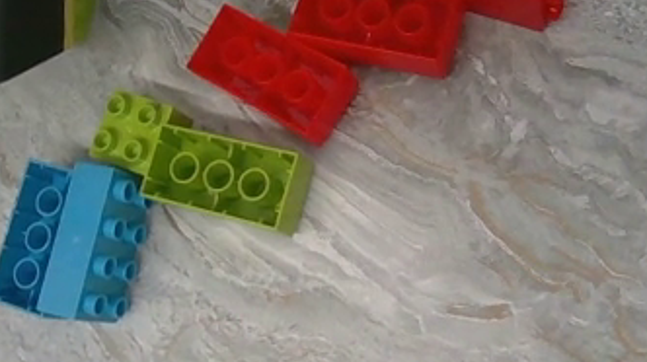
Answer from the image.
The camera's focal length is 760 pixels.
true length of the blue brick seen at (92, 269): 6.1 centimetres
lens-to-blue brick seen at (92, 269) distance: 30.6 centimetres
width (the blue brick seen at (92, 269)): 3.4 centimetres
